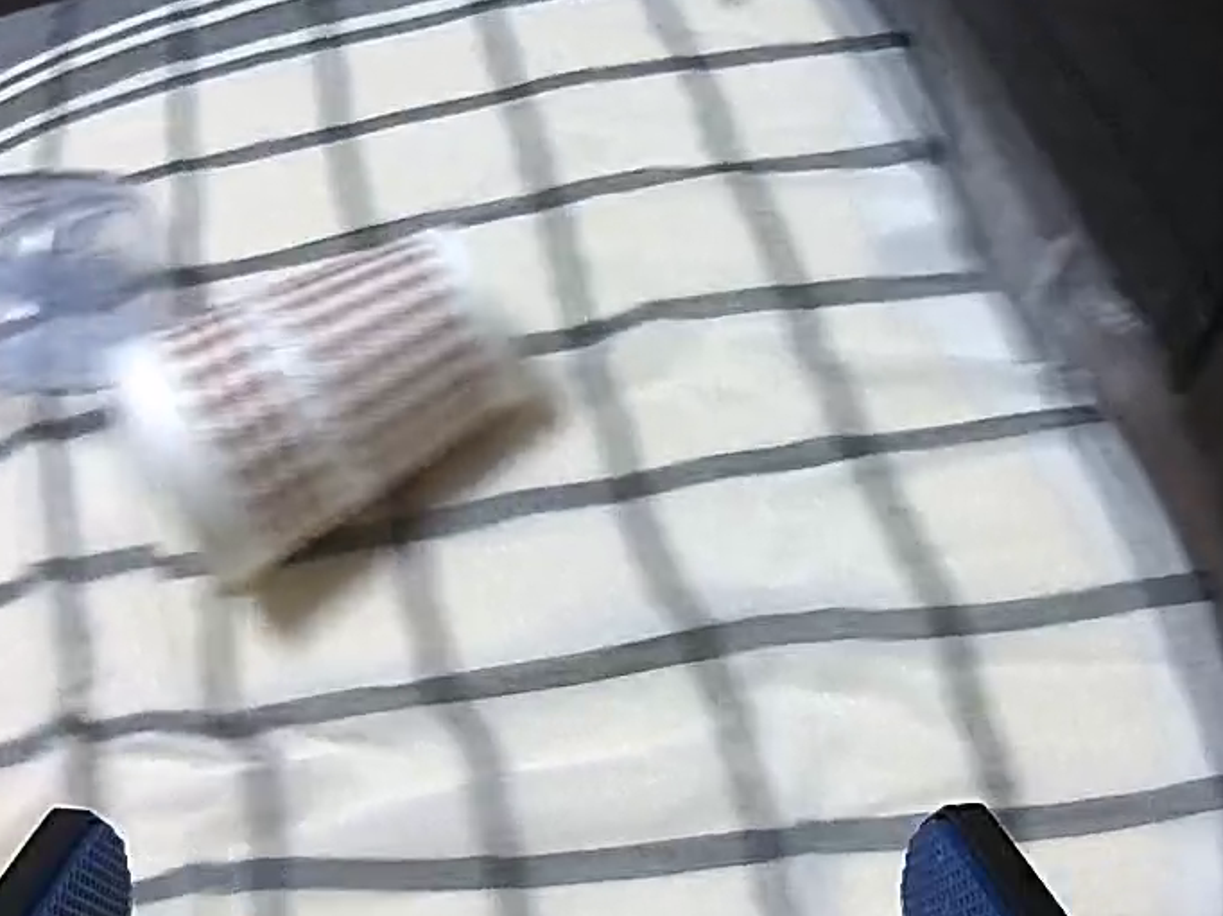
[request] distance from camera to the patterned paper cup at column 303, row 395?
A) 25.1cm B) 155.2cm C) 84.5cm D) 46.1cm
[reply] A
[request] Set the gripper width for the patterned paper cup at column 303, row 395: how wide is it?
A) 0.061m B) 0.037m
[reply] A
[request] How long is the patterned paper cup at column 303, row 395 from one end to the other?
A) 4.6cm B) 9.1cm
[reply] B
